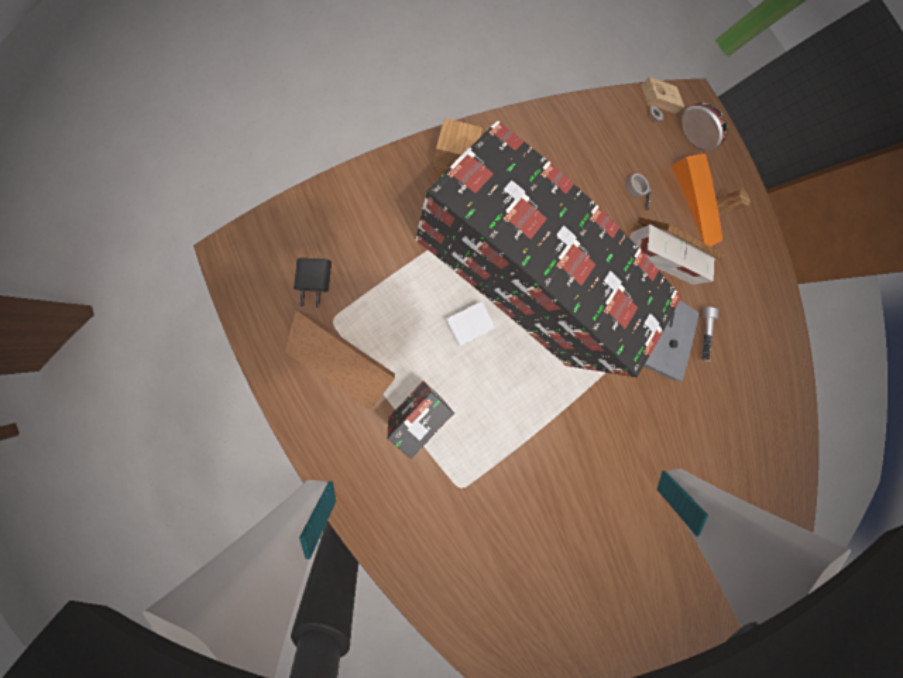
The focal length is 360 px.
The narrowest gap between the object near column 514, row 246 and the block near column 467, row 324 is 11 mm.
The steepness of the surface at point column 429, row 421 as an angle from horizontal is 0 degrees.
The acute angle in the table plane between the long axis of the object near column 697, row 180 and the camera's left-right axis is 67 degrees.
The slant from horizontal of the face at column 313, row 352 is 46 degrees.
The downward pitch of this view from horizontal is 81 degrees.
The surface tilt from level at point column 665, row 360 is 0 degrees.
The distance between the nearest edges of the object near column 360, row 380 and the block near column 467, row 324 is 78 mm.
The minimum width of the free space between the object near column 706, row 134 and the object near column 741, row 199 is 83 mm.
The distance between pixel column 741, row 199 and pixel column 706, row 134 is 130 mm.
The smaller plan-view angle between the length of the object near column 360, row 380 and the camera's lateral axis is 34 degrees.
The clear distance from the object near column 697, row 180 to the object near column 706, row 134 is 31 mm.
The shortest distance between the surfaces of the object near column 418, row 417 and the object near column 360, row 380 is 21 mm.
